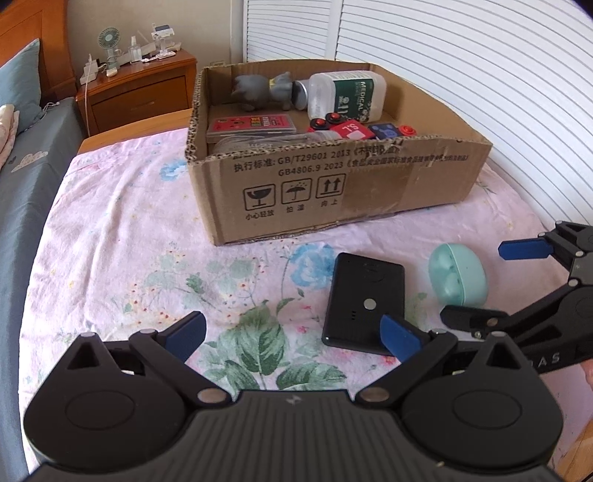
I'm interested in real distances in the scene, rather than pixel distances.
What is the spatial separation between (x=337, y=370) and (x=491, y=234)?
0.687 ft

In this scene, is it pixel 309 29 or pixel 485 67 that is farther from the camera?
pixel 309 29

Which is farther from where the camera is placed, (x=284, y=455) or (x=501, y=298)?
(x=501, y=298)

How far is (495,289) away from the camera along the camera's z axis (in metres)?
0.19

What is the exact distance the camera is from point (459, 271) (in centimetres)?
16.3

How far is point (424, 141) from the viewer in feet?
0.55

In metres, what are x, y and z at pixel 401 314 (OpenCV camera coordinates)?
(0.069, 0.042, 0.164)

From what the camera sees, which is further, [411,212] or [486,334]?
[411,212]

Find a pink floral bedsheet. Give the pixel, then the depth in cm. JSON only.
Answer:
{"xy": [111, 230], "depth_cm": 20.4}

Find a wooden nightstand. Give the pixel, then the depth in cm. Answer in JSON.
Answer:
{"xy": [145, 96], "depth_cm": 79.8}

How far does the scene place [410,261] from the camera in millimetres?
202

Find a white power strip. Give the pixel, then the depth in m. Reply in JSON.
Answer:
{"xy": [90, 72], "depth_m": 0.698}

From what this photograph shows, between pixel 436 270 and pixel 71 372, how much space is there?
0.21m

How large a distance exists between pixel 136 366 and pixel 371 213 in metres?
0.19

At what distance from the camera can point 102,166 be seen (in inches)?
10.28

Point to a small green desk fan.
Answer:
(109, 40)

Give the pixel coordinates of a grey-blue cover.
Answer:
(22, 193)

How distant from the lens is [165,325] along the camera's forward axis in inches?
6.30

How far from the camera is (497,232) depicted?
229 mm

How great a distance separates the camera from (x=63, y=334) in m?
0.14

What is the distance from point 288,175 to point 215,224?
0.190 feet

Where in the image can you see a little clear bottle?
[133, 51]

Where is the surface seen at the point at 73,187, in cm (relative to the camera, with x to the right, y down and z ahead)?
(-25.1, -7.0, 23.6)
